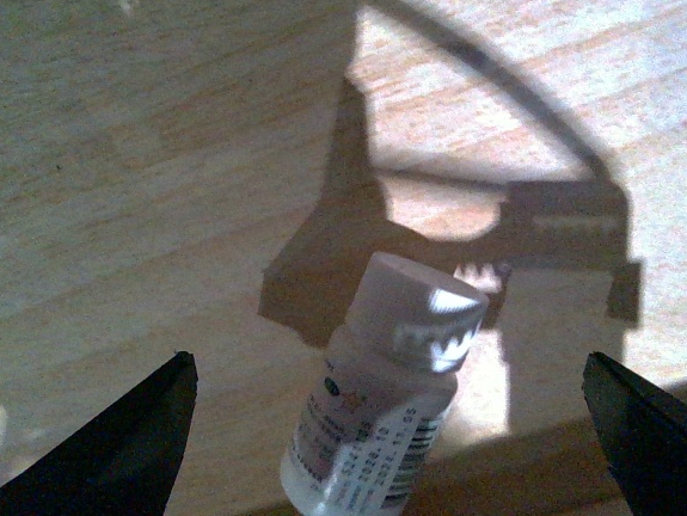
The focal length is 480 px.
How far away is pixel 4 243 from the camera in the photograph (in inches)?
4.84

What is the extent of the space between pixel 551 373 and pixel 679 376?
0.03m

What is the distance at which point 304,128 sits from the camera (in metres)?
0.12

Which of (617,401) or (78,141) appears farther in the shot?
(78,141)

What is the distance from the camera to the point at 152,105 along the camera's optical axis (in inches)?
4.55

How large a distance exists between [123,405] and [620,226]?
0.382 ft

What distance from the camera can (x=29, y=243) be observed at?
0.403ft

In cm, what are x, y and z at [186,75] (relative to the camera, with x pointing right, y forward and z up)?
(-3.7, 11.4, 4.4)

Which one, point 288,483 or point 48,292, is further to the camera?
point 48,292

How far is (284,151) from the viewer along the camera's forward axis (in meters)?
0.12

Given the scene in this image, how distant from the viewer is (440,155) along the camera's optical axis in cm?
11.5

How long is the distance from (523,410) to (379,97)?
8.9cm

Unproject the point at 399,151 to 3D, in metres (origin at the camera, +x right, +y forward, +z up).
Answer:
(0.014, 0.115, 0.026)

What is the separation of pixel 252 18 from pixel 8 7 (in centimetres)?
5.8

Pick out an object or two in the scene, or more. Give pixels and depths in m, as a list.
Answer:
- small white plastic medicine bottle (378, 427): 0.090 m

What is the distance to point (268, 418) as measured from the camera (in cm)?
12.9

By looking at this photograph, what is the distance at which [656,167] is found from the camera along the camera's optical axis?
0.11m
